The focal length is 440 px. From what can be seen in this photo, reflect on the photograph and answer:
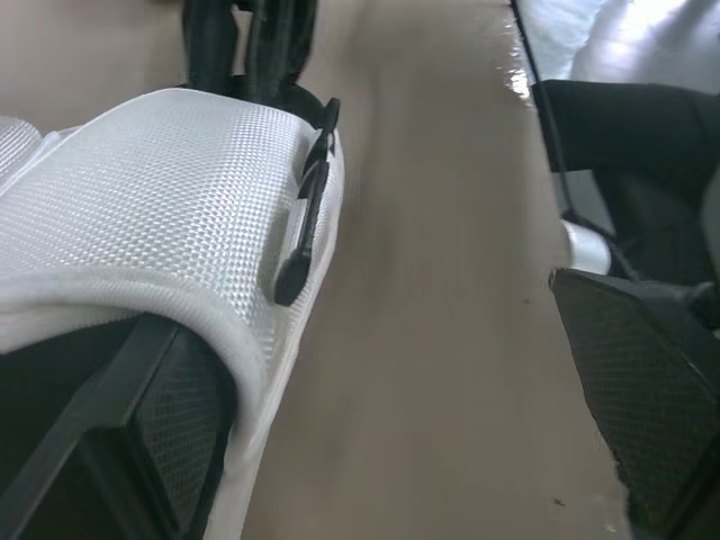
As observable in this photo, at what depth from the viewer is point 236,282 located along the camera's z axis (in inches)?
3.01

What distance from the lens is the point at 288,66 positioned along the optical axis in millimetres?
170

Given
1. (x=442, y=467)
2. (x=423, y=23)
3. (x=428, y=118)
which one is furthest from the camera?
(x=423, y=23)

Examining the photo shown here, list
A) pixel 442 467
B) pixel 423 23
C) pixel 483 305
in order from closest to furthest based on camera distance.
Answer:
1. pixel 442 467
2. pixel 483 305
3. pixel 423 23

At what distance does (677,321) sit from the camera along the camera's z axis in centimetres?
6.6

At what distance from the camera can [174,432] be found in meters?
0.062

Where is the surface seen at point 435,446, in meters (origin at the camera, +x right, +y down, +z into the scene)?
(0.023, 0.056, 0.138)

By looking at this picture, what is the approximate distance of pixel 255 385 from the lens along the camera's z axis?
2.85 inches

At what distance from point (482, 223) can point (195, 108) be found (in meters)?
0.129

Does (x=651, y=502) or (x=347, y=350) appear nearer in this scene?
(x=651, y=502)

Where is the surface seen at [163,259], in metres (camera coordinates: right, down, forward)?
(-0.033, -0.001, 0.073)

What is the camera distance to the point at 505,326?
0.170 meters

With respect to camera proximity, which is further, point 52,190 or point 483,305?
point 483,305

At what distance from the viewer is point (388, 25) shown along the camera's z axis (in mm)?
298

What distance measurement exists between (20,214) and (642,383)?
0.379 ft

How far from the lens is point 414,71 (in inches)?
10.55

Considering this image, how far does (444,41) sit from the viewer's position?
11.74 inches

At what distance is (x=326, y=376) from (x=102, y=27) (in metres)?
0.235

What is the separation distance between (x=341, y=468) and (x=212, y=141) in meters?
0.098

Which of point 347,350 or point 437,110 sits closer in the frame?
point 347,350

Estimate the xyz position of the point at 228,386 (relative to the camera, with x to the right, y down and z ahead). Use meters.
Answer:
(-0.023, 0.021, 0.077)

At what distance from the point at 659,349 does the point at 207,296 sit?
0.069m
